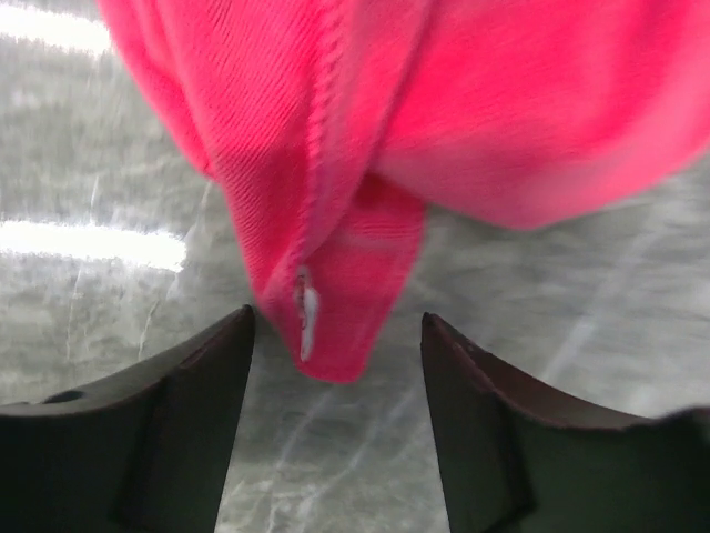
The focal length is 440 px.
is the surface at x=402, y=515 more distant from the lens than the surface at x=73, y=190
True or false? True
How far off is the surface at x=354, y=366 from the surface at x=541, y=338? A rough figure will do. Approximately 8 cm.
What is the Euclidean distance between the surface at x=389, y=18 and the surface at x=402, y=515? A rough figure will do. Roughly 19 cm.
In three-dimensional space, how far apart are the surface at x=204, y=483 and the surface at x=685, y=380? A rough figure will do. approx 21 cm
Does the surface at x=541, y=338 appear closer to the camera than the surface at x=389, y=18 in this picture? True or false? False
